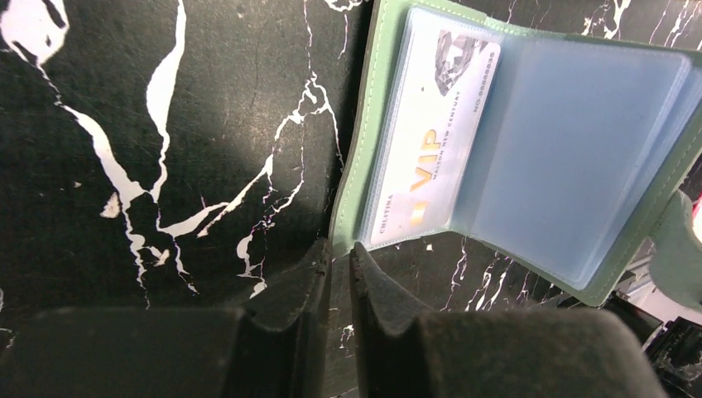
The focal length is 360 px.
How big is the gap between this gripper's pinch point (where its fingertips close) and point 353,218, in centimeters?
1.3

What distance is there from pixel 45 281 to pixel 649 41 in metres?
0.341

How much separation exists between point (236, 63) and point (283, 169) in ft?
0.126

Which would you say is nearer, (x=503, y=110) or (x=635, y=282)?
(x=503, y=110)

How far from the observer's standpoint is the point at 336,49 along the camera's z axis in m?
0.118

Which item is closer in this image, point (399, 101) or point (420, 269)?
point (399, 101)

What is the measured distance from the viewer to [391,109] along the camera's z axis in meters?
0.134

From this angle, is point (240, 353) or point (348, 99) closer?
point (240, 353)

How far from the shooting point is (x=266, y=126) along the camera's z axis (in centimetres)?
11.7

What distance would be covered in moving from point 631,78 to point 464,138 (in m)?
0.061

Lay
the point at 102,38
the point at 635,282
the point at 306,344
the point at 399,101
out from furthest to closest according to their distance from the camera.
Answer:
1. the point at 635,282
2. the point at 399,101
3. the point at 102,38
4. the point at 306,344

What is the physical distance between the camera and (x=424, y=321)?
3.3 centimetres

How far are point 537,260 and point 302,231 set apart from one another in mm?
103

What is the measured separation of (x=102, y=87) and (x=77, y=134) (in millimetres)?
14

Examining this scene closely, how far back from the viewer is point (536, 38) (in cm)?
14.4

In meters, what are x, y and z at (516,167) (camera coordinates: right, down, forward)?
(0.075, -0.015, 0.155)

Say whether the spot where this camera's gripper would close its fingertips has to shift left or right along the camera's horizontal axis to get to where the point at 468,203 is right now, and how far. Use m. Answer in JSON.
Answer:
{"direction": "right", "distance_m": 0.063}

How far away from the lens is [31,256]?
0.096m

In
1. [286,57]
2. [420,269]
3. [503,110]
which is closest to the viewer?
[286,57]

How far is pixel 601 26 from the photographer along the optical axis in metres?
0.196

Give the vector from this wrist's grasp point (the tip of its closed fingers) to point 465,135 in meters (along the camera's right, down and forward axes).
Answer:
(0.057, -0.048, 0.011)

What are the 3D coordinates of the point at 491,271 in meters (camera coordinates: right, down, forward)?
(0.104, 0.049, 0.252)

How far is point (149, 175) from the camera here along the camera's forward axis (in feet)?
0.340

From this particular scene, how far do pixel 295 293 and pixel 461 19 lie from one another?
11.9 centimetres

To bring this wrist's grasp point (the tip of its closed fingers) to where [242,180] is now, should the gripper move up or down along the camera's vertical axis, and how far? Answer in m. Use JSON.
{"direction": "up", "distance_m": 0.025}

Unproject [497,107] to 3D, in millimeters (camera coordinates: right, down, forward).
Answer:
(67, -42, 156)

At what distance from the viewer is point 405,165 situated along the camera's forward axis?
0.487 ft
